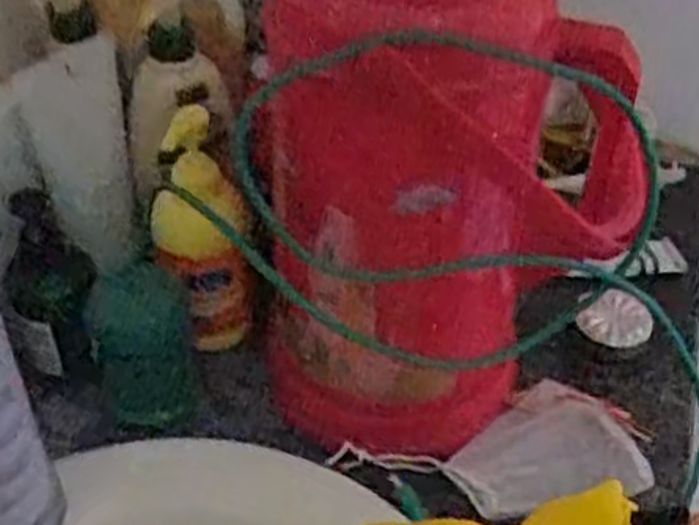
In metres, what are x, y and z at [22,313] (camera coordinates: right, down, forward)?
(-0.198, 0.031, 0.633)

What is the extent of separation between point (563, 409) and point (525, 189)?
21.9 centimetres

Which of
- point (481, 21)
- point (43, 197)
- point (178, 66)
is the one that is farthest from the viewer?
point (178, 66)

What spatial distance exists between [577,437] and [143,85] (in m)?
0.36

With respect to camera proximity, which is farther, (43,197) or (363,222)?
(43,197)

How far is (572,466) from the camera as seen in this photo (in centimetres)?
62.2

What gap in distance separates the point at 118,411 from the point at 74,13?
254mm

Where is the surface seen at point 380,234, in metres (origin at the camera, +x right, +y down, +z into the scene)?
(0.017, -0.014, 0.530)

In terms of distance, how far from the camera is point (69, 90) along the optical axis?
62.2 centimetres

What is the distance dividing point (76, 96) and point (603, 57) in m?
0.32

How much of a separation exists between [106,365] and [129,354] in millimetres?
16

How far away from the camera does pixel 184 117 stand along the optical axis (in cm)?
59.4

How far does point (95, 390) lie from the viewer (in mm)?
644

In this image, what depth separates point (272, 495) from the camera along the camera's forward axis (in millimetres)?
606

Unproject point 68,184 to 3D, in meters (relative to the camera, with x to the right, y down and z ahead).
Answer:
(-0.168, -0.047, 0.626)

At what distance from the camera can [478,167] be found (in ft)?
1.56

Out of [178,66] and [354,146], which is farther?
[178,66]

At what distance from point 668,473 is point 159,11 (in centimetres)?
44.2

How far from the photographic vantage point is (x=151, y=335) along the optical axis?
0.64m

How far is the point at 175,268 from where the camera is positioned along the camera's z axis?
65.4cm

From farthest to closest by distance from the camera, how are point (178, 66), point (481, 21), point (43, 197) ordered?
point (178, 66), point (43, 197), point (481, 21)

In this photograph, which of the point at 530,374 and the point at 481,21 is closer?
the point at 481,21

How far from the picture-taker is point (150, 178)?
69.9 cm
